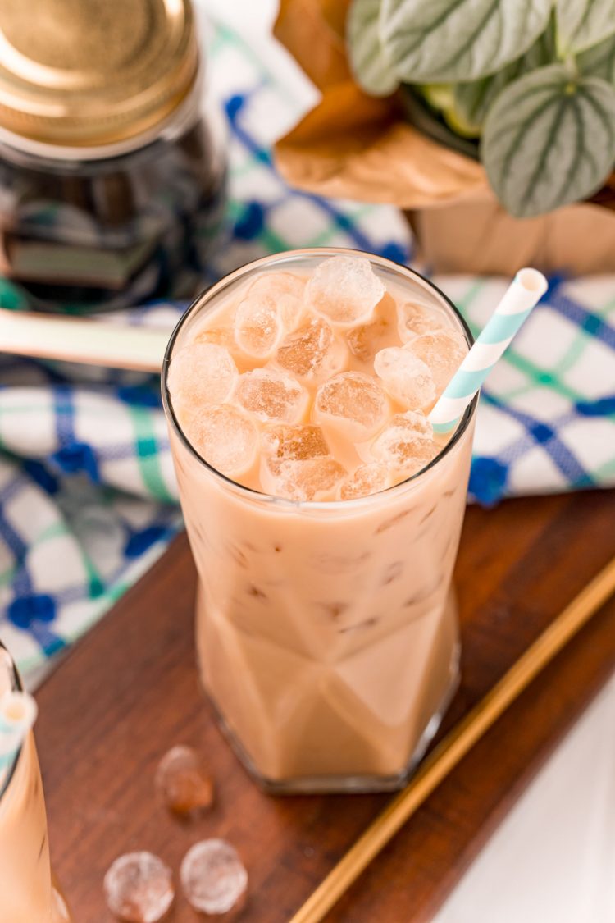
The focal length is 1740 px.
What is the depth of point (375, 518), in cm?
43.2
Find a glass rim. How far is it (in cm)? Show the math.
Pixel: (266, 263)
Edge pixels: (169, 340), (471, 418)
Apparent size = √((471 − 169)² + (418 − 340)²) = 312 px
Physical size ≈ 8.1 cm
Distance from the camera = focal length × physical size / apparent size = 1740 × 8.1 / 312 = 45.2 cm
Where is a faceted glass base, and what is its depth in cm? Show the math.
Pixel: (347, 780)
Edge pixels: (254, 778), (435, 733)
Apparent size = √((435 − 254)² + (778 − 733)²) = 187 px
Physical size ≈ 5.8 cm
Distance from the camera = focal length × physical size / apparent size = 1740 × 5.8 / 187 = 54.0 cm
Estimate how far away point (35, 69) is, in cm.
56.3
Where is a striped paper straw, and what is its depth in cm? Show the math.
Pixel: (488, 348)
Edge pixels: (435, 431), (538, 271)
Apparent size = √((538 − 435)² + (431 − 271)²) = 190 px
Physical size ≈ 4.6 cm
Distance from the camera = focal length × physical size / apparent size = 1740 × 4.6 / 190 = 42.1 cm
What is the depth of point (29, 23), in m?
0.568
